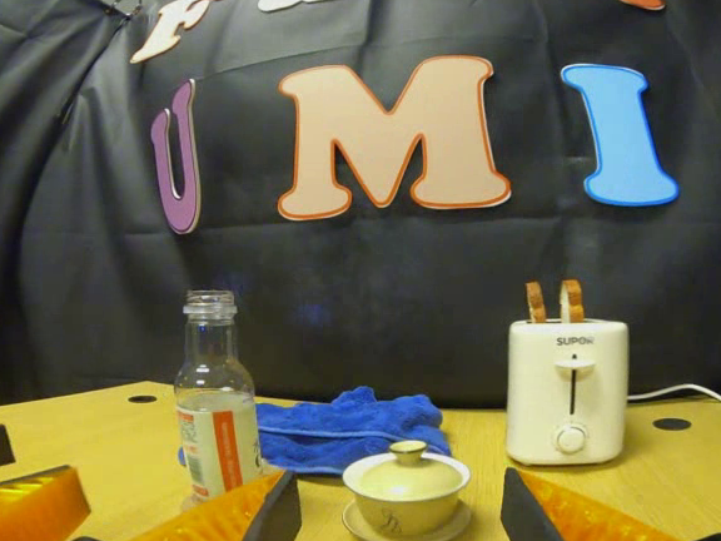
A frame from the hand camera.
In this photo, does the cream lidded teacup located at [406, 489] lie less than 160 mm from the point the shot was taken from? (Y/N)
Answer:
N
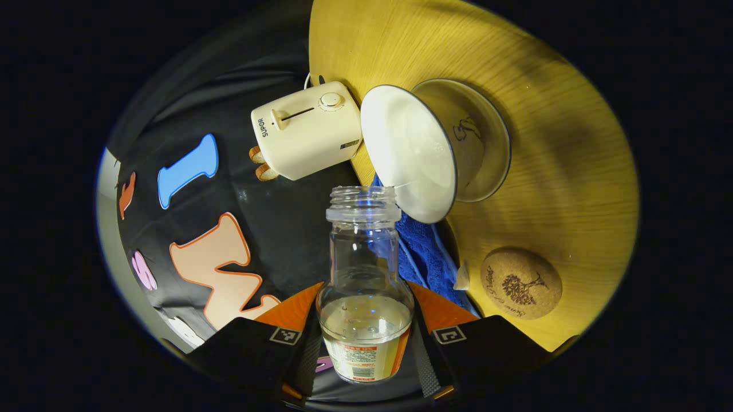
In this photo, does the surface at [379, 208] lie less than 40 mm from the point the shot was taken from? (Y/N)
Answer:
N
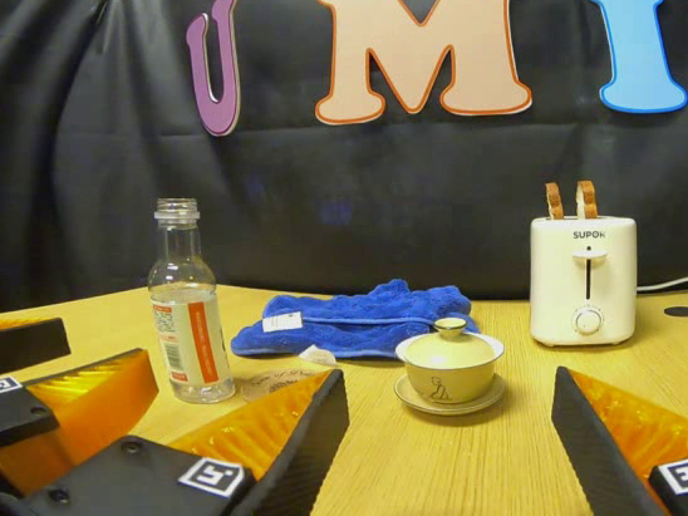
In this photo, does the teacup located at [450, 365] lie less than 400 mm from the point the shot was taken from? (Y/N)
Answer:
Y
